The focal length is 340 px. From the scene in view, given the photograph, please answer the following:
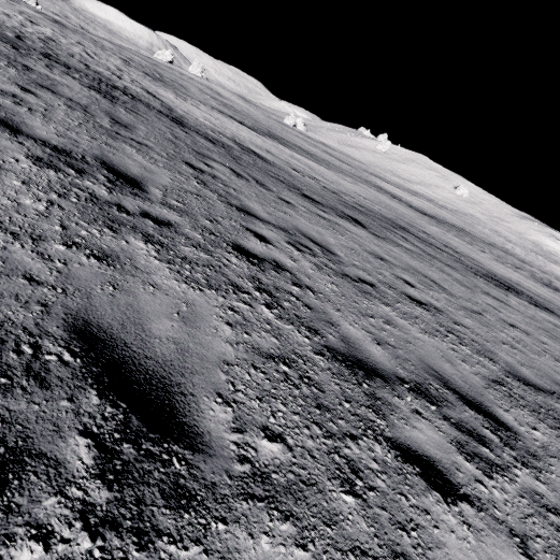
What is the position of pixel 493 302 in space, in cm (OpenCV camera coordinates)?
(672, 67, 1129)

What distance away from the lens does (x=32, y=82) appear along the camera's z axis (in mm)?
7449

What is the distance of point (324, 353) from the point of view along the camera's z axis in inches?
145

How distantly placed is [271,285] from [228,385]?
2057 mm

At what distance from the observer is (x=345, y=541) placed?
6.62 feet

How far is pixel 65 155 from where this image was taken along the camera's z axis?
15.5 feet

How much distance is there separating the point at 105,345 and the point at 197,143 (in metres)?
10.2

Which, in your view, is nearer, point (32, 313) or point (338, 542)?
point (338, 542)

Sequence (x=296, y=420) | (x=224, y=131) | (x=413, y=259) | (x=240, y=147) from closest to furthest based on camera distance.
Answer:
(x=296, y=420), (x=413, y=259), (x=240, y=147), (x=224, y=131)

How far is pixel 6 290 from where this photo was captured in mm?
2216

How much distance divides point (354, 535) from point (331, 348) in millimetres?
1909

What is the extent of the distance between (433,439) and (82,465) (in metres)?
2.98

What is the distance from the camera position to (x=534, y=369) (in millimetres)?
7104

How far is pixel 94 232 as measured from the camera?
3368 millimetres

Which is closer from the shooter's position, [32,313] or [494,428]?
[32,313]

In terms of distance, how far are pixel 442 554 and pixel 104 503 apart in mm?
2064

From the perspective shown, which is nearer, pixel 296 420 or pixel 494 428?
pixel 296 420

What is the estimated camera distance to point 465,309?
28.7 ft

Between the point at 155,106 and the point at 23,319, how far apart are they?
14306 mm

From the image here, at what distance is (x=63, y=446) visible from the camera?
64.5 inches

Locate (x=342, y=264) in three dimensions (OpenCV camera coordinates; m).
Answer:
(1.24, -0.32, 6.98)

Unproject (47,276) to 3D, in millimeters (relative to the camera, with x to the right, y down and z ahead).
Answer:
(-1761, -29, 2518)

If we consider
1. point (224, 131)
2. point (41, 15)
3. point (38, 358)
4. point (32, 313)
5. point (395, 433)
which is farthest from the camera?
point (41, 15)
